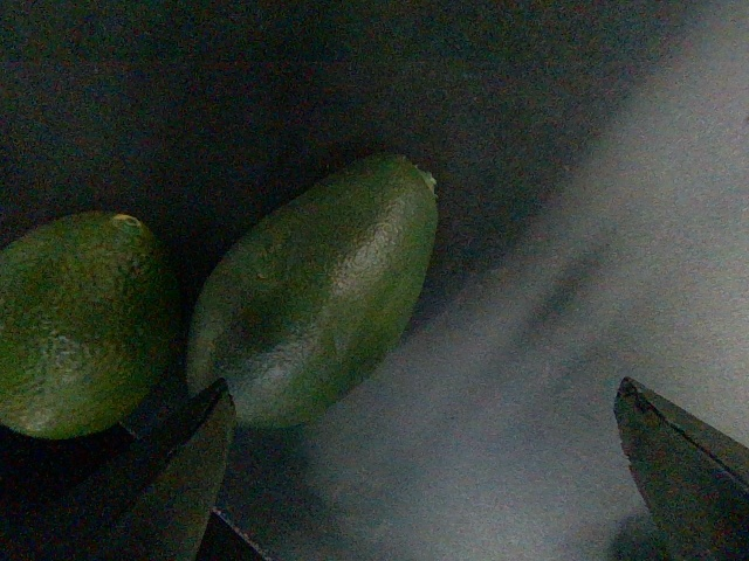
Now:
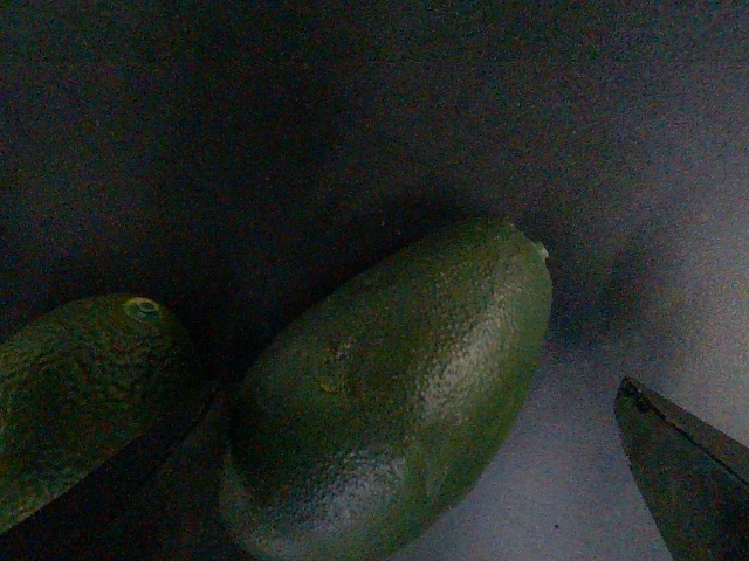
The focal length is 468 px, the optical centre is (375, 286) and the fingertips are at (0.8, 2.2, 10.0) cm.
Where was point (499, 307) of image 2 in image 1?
[387, 214]
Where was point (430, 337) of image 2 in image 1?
[336, 235]
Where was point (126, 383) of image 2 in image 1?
[114, 276]
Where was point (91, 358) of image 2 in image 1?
[83, 255]
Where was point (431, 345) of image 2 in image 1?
[336, 241]
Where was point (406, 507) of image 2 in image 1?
[321, 361]
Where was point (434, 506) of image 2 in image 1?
[343, 362]
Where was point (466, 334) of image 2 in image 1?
[362, 233]
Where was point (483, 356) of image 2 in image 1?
[374, 249]
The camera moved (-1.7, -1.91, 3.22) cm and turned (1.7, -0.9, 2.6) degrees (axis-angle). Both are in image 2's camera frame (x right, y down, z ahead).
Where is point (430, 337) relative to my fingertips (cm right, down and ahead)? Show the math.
In image 1: (336, 235)
Lens distortion: small
Without the rotation = (336, 235) rotated by (-1.7, 0.9, -2.6) degrees = (342, 251)
Shift in x = 342 - 430 = -88 px
Pixels from centre = 342 - 375 = -33 px
Depth = (focal length * move right - pixels from centre * move ahead) / shift = (468 * (-1.7) - (-33) * 3.22) / (-88) = (-795.6 - (-106.26)) / (-88) = -689.34 / (-88) = 7.8 cm
Right of the camera = (x - centre x) * depth / focal length = (430 - 375) * 7.8 / 468 = 0.9 cm
Down from the camera = (y - centre y) * depth / focal length = (337 - 286) * 7.8 / 468 = 0.8 cm
Offset = (right, down, depth) - fingertips = (0.9, 0.8, 7.8) - (0.8, 2.2, 10.0) = (0.1, -1.4, -2.2) cm
Between the fingers? no
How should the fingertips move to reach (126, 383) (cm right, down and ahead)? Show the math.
In image 1: (114, 276)
Lens distortion: small
Without the rotation = (114, 276) rotated by (-1.7, 0.9, -2.6) degrees = (124, 301)
Shift in y = 301 - 383 = -82 px
Pixels from centre = 301 - 286 = 15 px
Depth = (focal length * move down - pixels from centre * move ahead) / shift = (468 * (-1.91) - 15 * 3.22) / (-82) = (-893.88 - 48.3) / (-82) = -942.18 / (-82) = 11.5 cm
Right of the camera = (x - centre x) * depth / focal length = (126 - 375) * 11.5 / 468 = -6.1 cm
Down from the camera = (y - centre y) * depth / focal length = (383 - 286) * 11.5 / 468 = 2.4 cm
Offset = (right, down, depth) - fingertips = (-6.1, 2.4, 11.5) - (0.8, 2.2, 10.0) = (-6.9, 0.2, 1.5) cm
Between the fingers? no
